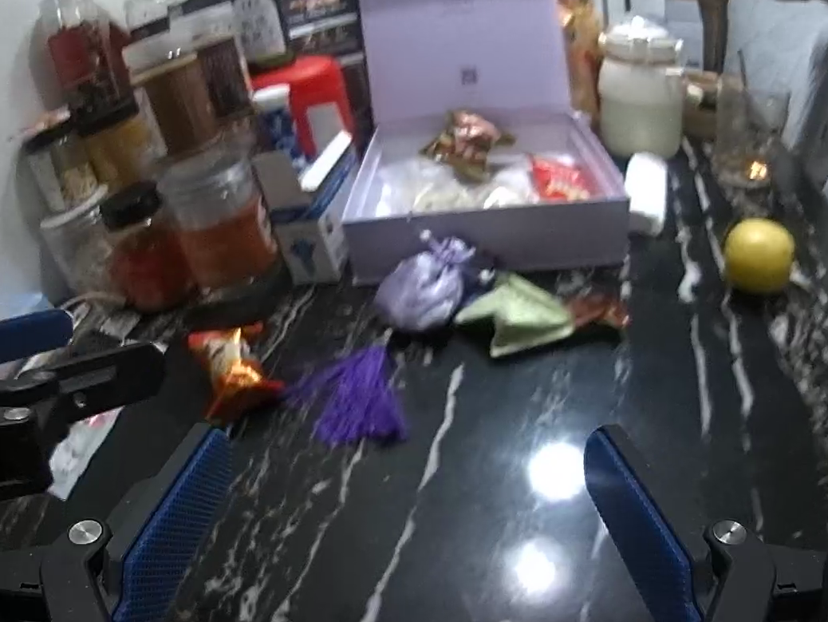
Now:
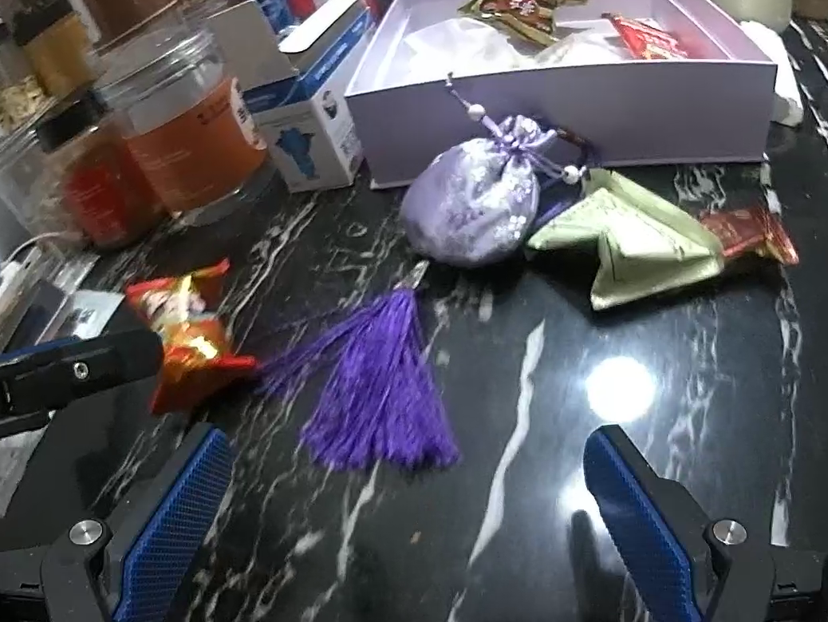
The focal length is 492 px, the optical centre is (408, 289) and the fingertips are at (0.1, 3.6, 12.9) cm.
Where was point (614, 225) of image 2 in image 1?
[505, 307]
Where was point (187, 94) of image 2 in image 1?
[225, 204]
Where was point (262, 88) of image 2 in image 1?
[284, 210]
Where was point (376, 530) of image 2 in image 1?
[362, 477]
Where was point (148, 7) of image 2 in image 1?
[203, 137]
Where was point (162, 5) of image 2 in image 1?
[212, 136]
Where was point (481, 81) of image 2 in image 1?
[429, 217]
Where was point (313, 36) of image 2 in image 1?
[320, 178]
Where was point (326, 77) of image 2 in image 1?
[327, 205]
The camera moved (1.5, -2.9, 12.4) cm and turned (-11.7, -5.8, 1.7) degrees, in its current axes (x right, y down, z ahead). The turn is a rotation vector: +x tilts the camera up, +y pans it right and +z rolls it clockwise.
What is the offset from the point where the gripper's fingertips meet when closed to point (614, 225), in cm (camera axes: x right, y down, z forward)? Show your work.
In image 1: (505, 307)
Lens distortion: too large to triangulate
Depth ≈ 16.9 cm
Right of the camera ≈ 7.6 cm
Down from the camera ≈ -2.4 cm
Offset = (right, down, depth) - fingertips = (7.6, -2.4, 16.9) - (0.1, 3.6, 12.9) = (7.5, -6.0, 4.0) cm
Between the fingers? no
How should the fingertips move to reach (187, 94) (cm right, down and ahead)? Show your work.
In image 1: (225, 204)
Lens distortion: too large to triangulate
Depth ≈ 23.3 cm
Right of the camera ≈ -12.0 cm
Down from the camera ≈ -10.6 cm
Offset = (right, down, depth) - fingertips = (-12.0, -10.6, 23.3) - (0.1, 3.6, 12.9) = (-12.1, -14.2, 10.4) cm
Between the fingers? no
